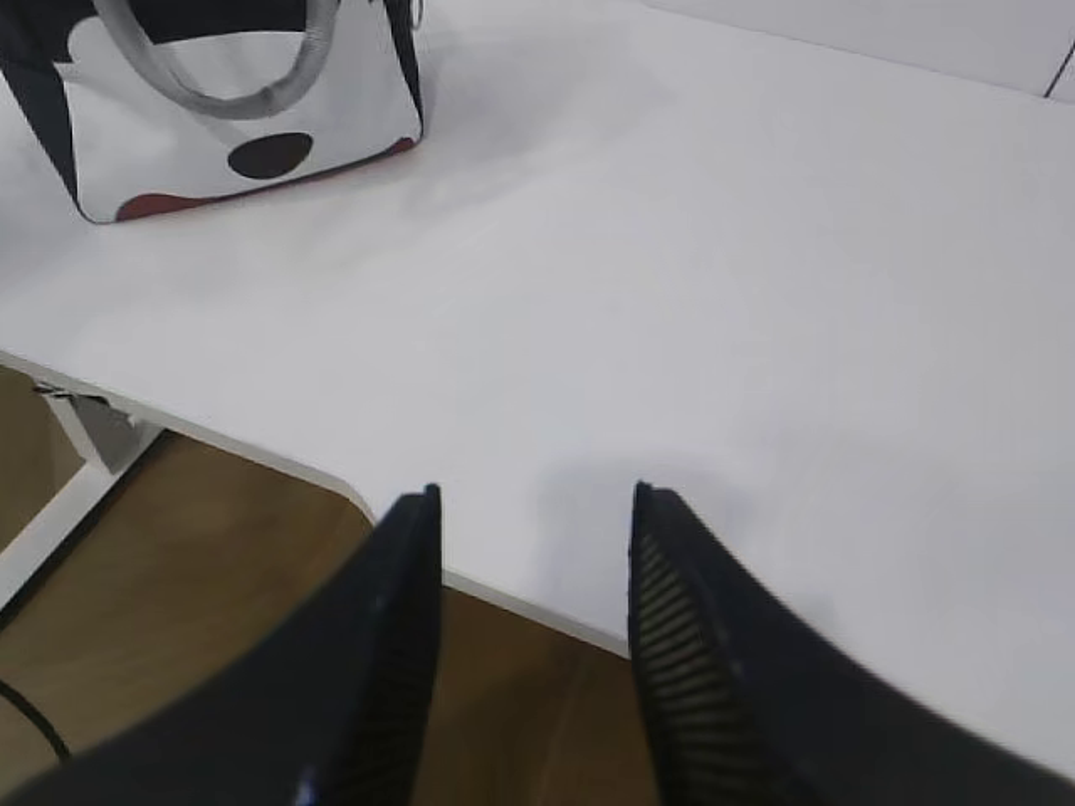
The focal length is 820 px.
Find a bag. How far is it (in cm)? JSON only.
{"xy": [162, 104], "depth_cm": 45.5}
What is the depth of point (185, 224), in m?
0.53
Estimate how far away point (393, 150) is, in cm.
58.2
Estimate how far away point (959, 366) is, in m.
0.48
